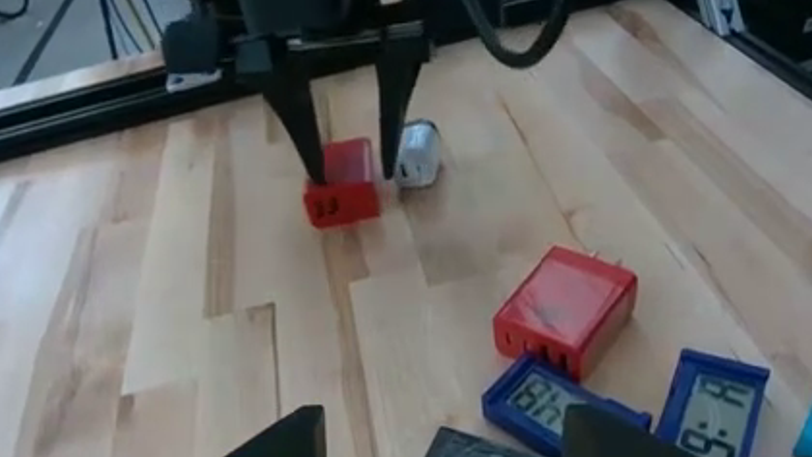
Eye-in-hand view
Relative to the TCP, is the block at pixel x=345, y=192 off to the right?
No

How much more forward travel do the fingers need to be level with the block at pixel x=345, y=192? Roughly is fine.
299 millimeters

